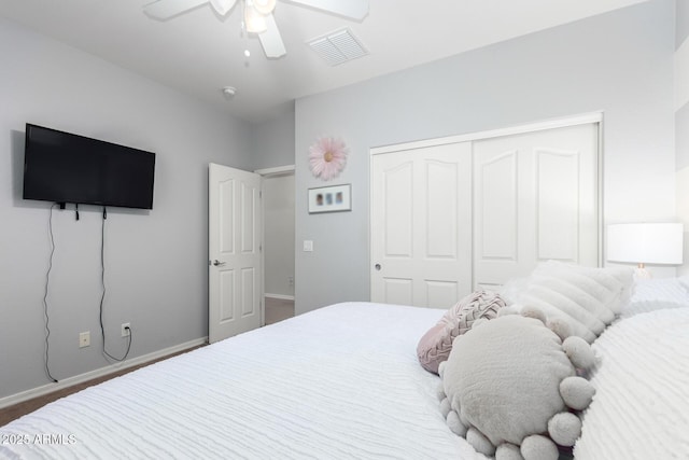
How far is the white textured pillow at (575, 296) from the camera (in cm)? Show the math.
Edges: (535, 266), (622, 311)
Real span ≈ 25.2 cm
Apparent span = √((622 - 535)² + (311 - 266)²) = 98 px
Focal length ≈ 320 px
Distance from the camera = focal length × real span / apparent span = 320 × 25.2 / 98 = 82.3 cm
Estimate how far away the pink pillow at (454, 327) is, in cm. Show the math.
Edges: (421, 365), (495, 292)
Real span ≈ 32.3 cm
Apparent span = √((495 - 421)² + (365 - 292)²) = 104 px
Distance from the camera = focal length × real span / apparent span = 320 × 32.3 / 104 = 99.4 cm
